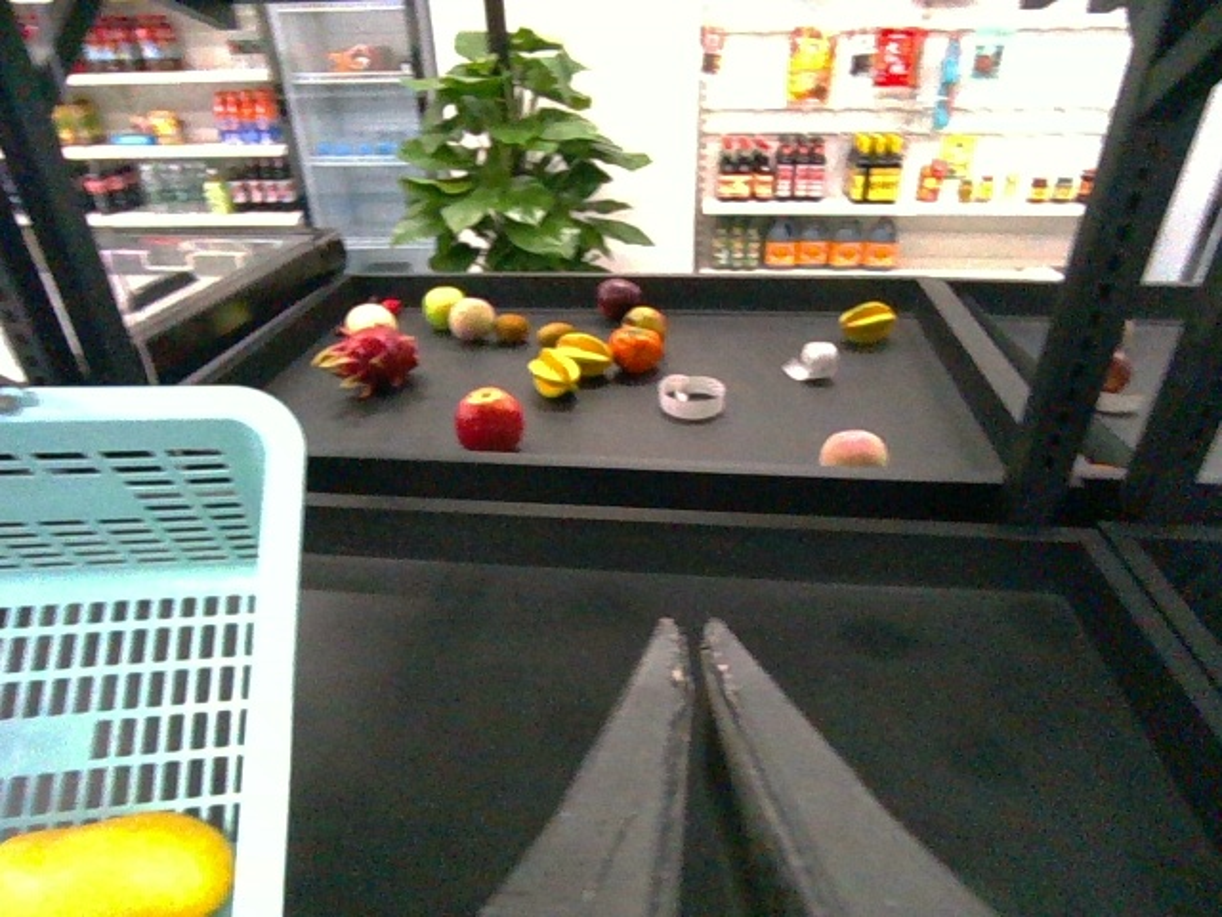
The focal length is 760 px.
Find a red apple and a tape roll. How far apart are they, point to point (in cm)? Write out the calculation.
Red apple: at (487, 419), depth ≈ 101.8 cm
Tape roll: at (692, 396), depth ≈ 115.7 cm
Gap in the image plane ≈ 29.1 cm
Depth gap = 115.7 - 101.8 = 13.9 cm
Straight-line distance = sqrt(gap in the image plane^2 + depth gap^2) = sqrt(29.1^2 + 13.9^2) = 32.2 cm
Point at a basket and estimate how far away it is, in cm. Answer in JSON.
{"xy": [136, 574], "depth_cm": 50.5}
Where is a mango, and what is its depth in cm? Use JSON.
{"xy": [105, 868], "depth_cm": 38.9}
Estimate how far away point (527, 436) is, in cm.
109.1
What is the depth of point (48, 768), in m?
0.450
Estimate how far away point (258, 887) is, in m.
0.294
